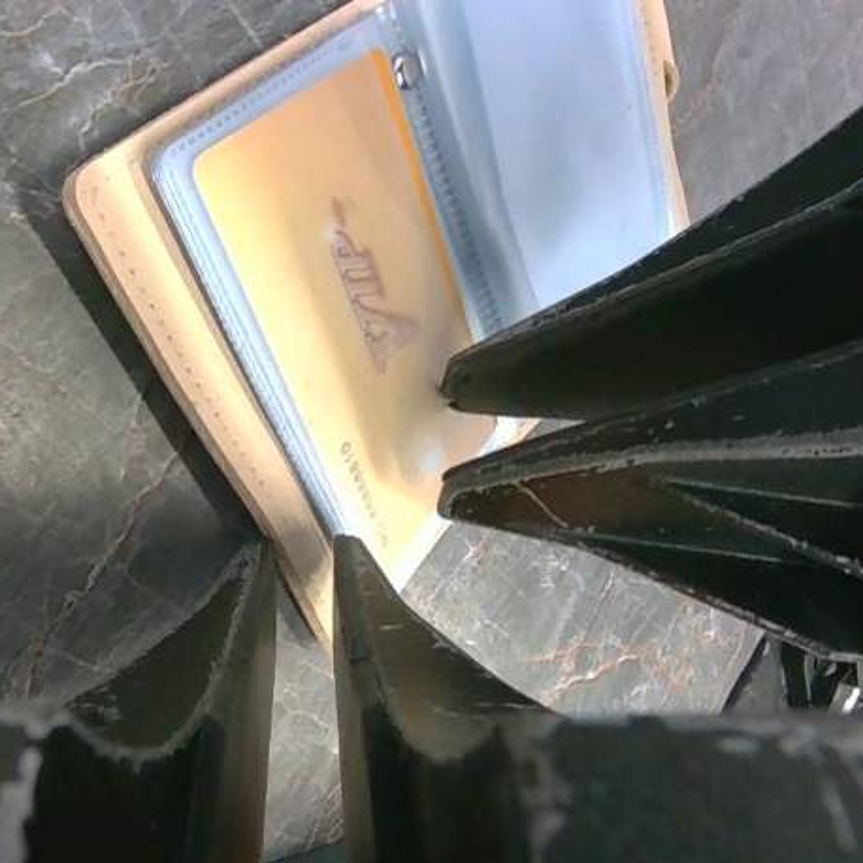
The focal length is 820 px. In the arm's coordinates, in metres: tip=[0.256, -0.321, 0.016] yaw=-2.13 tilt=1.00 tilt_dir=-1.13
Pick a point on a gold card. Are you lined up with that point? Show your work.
Gold card: at (308, 179)
Where the gripper would land if lowered vertically: (301, 556)
Gap right in the picture ≈ -0.003 m
Gap up in the picture ≈ 0.065 m
Picture right, in the arm's axes = (cos(yaw), sin(yaw)) = (cos(-2.13), sin(-2.13)) = (-0.531, -0.848)
Picture up, in the arm's axes = (-sin(yaw), cos(yaw)) = (0.848, -0.531)
Move = gap right * picture right + gap up * picture up = -0.003 * (-0.531, -0.848) + 0.065 * (0.848, -0.531) = (0.057, -0.032) m
New position = tip + move = (0.256, -0.321) + (0.057, -0.032) = (0.313, -0.353) m
Length of the move = sqrt(0.057^2 + (-0.032)^2) = 0.065 m
Lined up (within 0.02 m)? 0.065 >= 0.02, so no
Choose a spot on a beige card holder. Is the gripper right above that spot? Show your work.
Beige card holder: at (119, 215)
Where the gripper would land if lowered vertically: (301, 556)
Gap right in the picture ≈ -0.037 m
Gap up in the picture ≈ 0.056 m
Picture right, in the arm's axes = (cos(yaw), sin(yaw)) = (cos(-2.13), sin(-2.13)) = (-0.531, -0.848)
Picture up, in the arm's axes = (-sin(yaw), cos(yaw)) = (0.848, -0.531)
Move = gap right * picture right + gap up * picture up = -0.037 * (-0.531, -0.848) + 0.056 * (0.848, -0.531) = (0.067, 0.002) m
New position = tip + move = (0.256, -0.321) + (0.067, 0.002) = (0.323, -0.319) m
Length of the move = sqrt(0.067^2 + 0.002^2) = 0.067 m
Lined up (within 0.02 m)? 0.067 >= 0.02, so no
